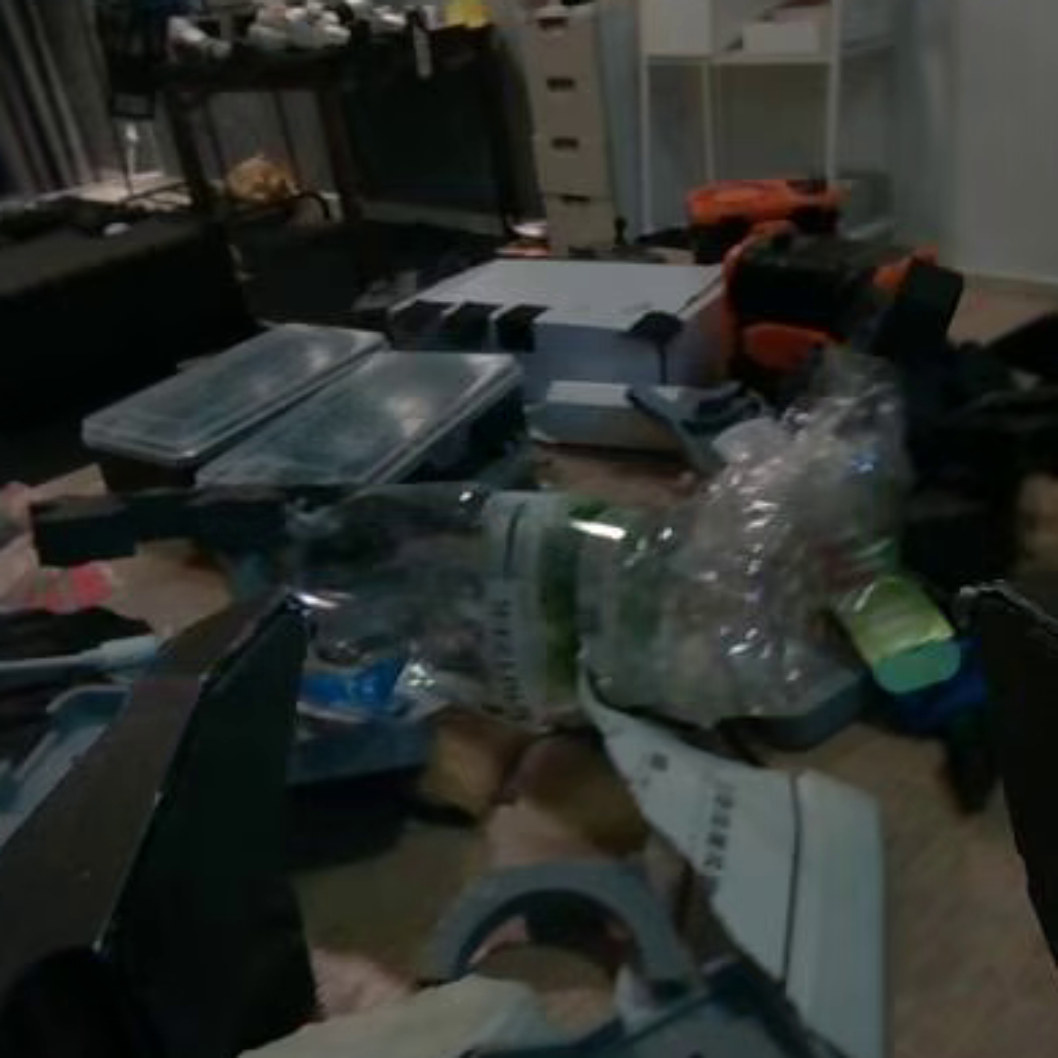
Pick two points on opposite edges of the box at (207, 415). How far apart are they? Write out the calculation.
True size ≈ 15.9 cm
Opposite edges: (102, 467), (373, 334)
Apparent size = sqrt((373 - 102)^2 + (467 - 334)^2) = 302 px
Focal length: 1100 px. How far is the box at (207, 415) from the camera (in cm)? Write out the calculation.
Distance from the camera = focal length * true size / apparent size = 1100 * 15.9 / 302 = 57.9 cm
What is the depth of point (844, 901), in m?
0.26
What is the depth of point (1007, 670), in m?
0.10
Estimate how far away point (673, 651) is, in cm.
33.5
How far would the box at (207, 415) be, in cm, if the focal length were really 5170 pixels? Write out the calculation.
Distance from the camera = focal length * true size / apparent size = 5170 * 15.9 / 302 = 272.2 cm
